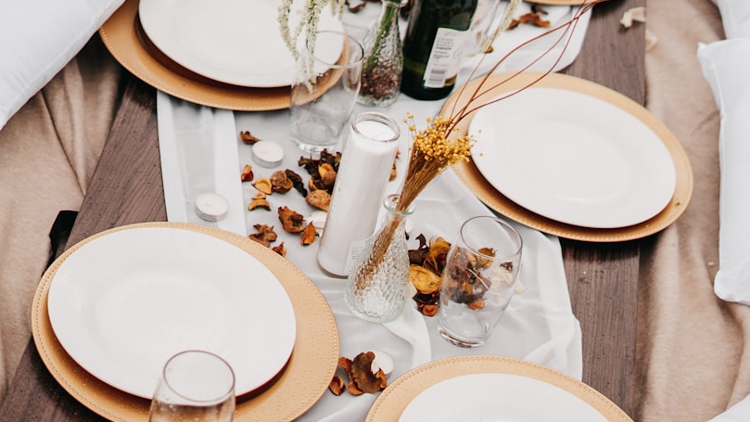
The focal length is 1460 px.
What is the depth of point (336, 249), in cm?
161.8
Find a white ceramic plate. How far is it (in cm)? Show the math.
Pixel: (170, 307)
Edges: (49, 296), (294, 318)
Apparent span = √((294 - 49)² + (318 - 296)²) = 246 px
Real span ≈ 25.2 cm
Distance from the camera = focal length · real span / apparent span = 1460 · 25.2 / 246 = 149.6 cm
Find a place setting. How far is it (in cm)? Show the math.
Pixel: (209, 35)
Edges: (108, 19), (338, 57)
Apparent span = √((338 - 108)² + (57 - 19)²) = 233 px
Real span ≈ 30.2 cm
Distance from the camera = focal length · real span / apparent span = 1460 · 30.2 / 233 = 189.2 cm
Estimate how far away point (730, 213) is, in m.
1.856
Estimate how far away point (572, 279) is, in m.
1.711
